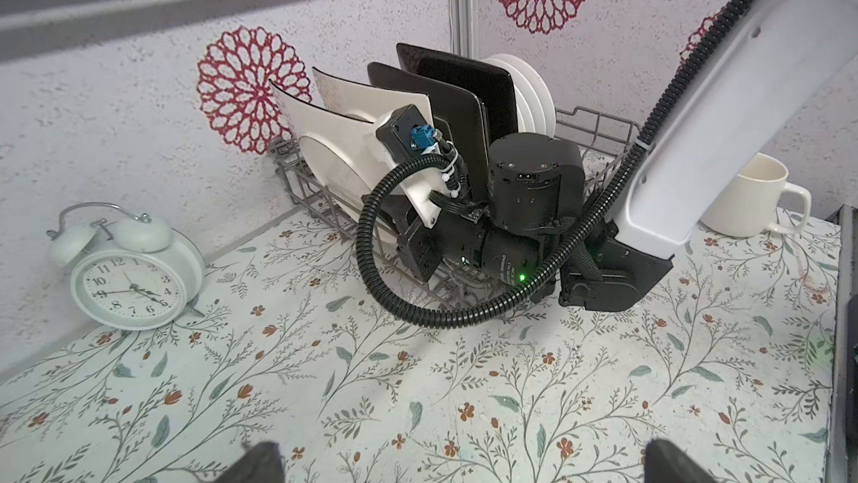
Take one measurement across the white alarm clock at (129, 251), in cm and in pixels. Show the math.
Real size ≈ 13.1 cm
Edges: (86, 313), (153, 217)
Size in the image = sqrt((153 - 86)^2 + (313 - 217)^2) = 117 px
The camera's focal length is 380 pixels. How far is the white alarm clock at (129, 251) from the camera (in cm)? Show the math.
Distance from the camera = focal length * real size / size in the image = 380 * 13.1 / 117 = 42.5 cm
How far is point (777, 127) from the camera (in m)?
0.23
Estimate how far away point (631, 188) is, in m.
0.27
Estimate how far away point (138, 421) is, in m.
0.38
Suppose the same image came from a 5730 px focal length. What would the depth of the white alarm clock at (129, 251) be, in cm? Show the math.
Distance from the camera = focal length * real size / size in the image = 5730 * 13.1 / 117 = 641.6 cm
